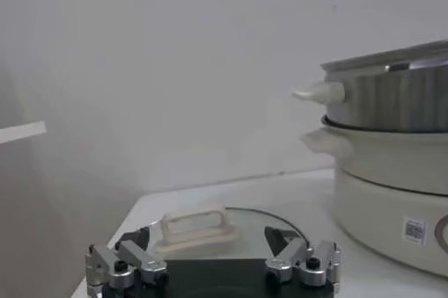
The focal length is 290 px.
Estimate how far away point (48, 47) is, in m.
0.614
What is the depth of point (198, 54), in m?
0.597
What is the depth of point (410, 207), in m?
0.275
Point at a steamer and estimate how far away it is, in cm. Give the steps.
Position in the image: (401, 177)
Edges: (382, 52), (382, 254)
Size in pixels = 254 - 52 = 202 px
True size ~ 21.1 cm
Depth = focal length * true size / size in pixels = 290 * 21.1 / 202 = 30.3 cm
